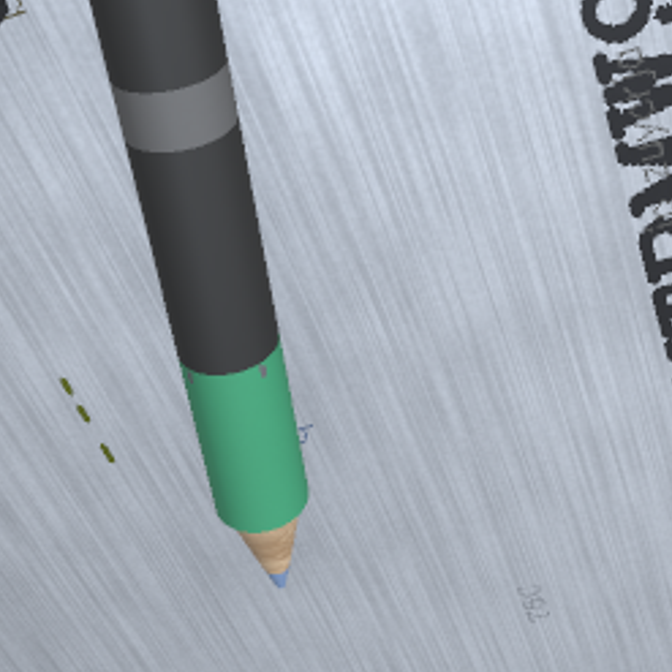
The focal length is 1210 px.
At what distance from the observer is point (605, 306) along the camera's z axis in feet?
0.525

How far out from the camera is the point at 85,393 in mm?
171

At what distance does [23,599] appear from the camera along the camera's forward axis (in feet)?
0.646

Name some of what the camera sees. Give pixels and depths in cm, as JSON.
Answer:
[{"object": "marker", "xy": [191, 175], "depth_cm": 13.4}]

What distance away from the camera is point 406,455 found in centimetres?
17.7

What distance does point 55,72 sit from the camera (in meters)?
0.141

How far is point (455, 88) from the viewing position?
0.141 m

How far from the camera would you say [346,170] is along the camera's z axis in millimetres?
148

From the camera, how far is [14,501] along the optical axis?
18.4 centimetres
